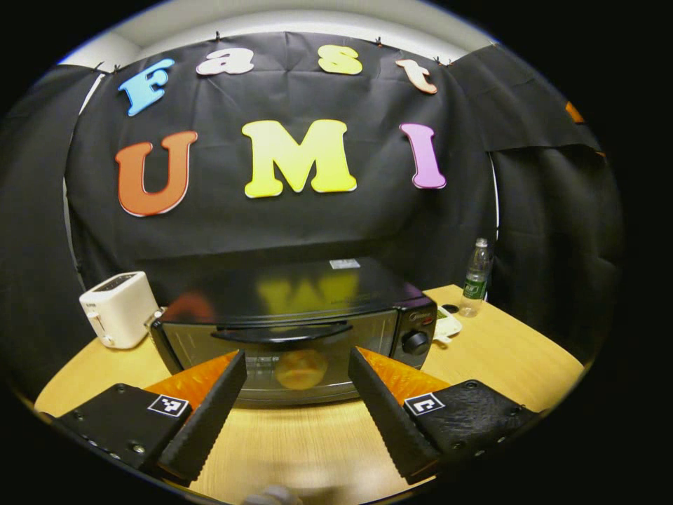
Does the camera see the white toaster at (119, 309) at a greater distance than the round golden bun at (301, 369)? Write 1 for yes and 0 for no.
1
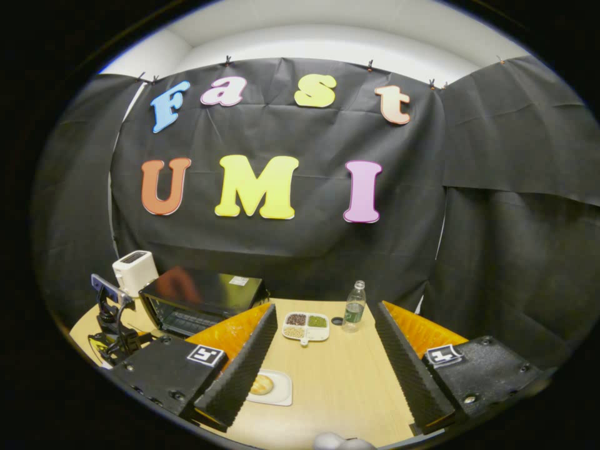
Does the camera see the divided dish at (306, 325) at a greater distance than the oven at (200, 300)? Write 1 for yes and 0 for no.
1
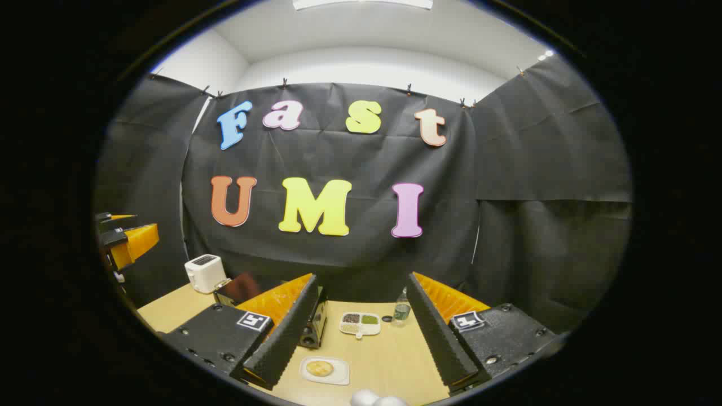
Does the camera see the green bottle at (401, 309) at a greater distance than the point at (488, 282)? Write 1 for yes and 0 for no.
0
